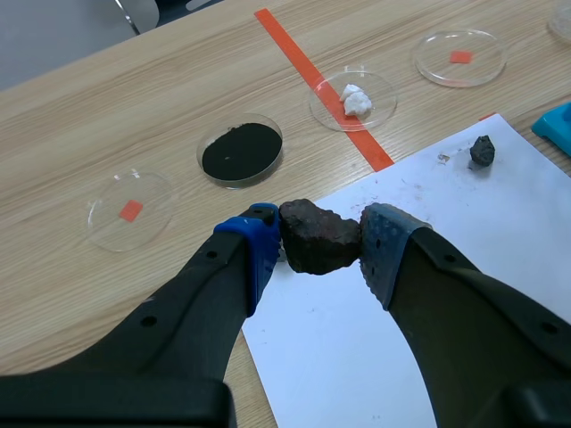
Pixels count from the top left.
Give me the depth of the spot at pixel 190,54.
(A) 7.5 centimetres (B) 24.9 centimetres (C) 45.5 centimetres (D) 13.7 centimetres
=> (C)
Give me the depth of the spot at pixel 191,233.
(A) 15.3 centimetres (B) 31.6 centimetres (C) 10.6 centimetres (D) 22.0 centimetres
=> (B)
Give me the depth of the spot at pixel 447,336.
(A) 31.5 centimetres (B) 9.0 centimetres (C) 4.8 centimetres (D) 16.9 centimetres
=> (B)
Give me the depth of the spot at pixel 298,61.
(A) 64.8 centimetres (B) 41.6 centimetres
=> (B)
